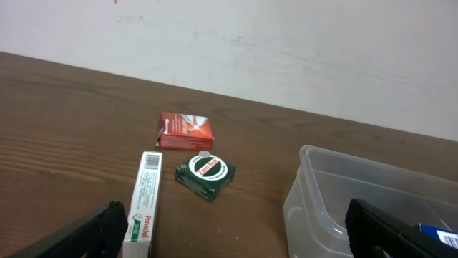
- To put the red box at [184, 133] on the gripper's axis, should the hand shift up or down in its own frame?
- In the end effector's frame, pointing straight at the red box at [184, 133] requires the gripper to move down.
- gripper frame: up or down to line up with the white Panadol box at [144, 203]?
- For pointing at the white Panadol box at [144, 203], the required vertical shift in the gripper's own frame is down.
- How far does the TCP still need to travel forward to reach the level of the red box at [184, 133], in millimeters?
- About 266 millimeters along the axis.
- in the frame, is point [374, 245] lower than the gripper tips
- Yes.
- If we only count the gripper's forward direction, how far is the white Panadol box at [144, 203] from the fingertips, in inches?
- Approximately 4 inches.
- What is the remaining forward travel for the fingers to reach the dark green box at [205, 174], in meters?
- About 0.19 meters, forward only.
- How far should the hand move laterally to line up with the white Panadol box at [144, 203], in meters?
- 0.08 meters to the left to line up with the white Panadol box at [144, 203].
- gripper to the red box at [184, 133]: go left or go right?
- I'm going with left.
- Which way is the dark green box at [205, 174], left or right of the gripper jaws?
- Left, I think.
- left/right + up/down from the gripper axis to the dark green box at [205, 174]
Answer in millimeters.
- To center the dark green box at [205, 174] on the tool axis, the gripper moves 34 millimeters to the left and 123 millimeters down.
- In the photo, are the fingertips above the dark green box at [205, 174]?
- No.
